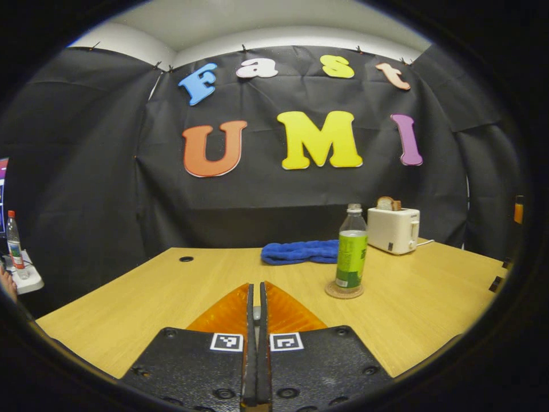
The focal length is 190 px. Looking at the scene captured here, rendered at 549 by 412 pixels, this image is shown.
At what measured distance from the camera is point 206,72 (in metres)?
0.77

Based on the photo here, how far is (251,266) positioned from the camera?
1.659 feet

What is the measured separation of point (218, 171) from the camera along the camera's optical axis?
717mm

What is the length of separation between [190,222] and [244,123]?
55.2 centimetres

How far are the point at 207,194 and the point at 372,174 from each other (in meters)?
0.69

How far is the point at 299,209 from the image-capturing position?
26.95 inches

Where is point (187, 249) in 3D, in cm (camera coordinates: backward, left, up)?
(-66.0, 35.0, -20.3)

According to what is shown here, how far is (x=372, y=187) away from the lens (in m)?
0.67

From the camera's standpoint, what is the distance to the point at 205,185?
718 mm

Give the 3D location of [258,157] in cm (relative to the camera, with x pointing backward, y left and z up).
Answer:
(-71.5, 6.3, 22.3)

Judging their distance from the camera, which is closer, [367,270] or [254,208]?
[367,270]

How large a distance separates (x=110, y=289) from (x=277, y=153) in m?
0.76

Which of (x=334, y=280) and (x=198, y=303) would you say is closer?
(x=198, y=303)

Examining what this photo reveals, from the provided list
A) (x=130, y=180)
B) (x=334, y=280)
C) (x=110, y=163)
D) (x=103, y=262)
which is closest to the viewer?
(x=334, y=280)

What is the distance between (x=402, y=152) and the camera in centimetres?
63.9

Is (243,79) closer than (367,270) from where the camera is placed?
No

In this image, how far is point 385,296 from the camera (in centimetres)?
28.5

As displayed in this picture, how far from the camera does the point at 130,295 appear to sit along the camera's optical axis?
26.1 cm

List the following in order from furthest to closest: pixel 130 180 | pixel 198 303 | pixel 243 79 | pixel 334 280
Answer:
pixel 243 79
pixel 130 180
pixel 334 280
pixel 198 303

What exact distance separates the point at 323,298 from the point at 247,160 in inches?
24.34

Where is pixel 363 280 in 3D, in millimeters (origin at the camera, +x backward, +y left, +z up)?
(-374, -222, -201)

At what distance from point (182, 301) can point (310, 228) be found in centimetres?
52.8

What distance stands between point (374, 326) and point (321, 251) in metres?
0.34
